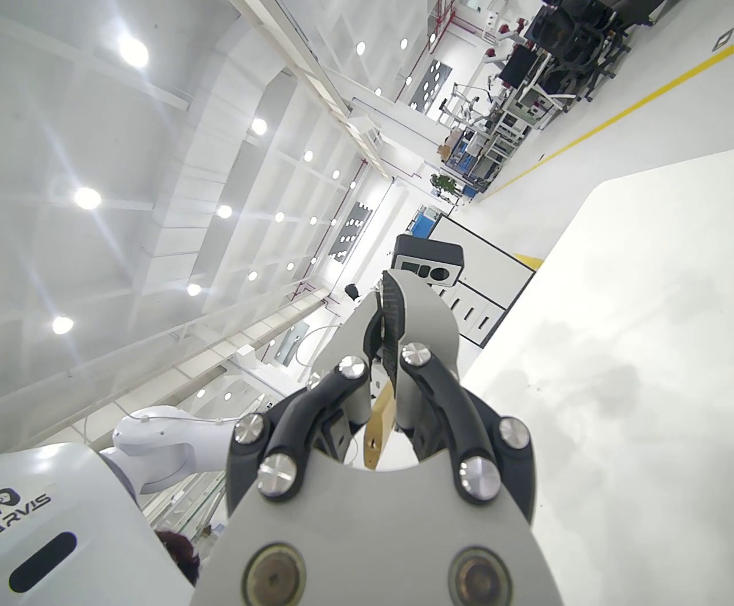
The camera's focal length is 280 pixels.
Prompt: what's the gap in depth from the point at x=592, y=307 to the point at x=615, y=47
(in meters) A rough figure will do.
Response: 2.3m

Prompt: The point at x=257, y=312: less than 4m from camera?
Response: no

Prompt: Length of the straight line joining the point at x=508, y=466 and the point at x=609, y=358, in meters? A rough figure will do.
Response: 0.3m

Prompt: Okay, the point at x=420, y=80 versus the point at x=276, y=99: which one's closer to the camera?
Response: the point at x=276, y=99

